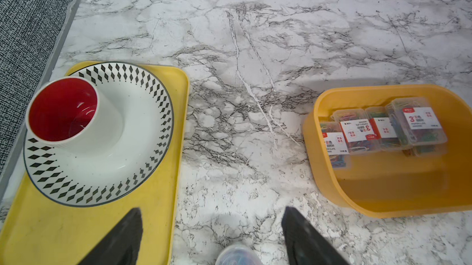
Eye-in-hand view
gripper needs to avoid the patterned plate seen at x=79, y=181 — move left or right?
(A) left
(B) right
Answer: B
Say the robot moves its gripper 8.2 cm forward in the direction it's pointing. Would the fingertips end up short of where they'd be level with the patterned plate seen at x=79, y=181?
(A) No
(B) Yes
Answer: B
Is the gripper to the right or left of the yellow tray seen at x=49, y=234 in the image?
(A) left
(B) right
Answer: B
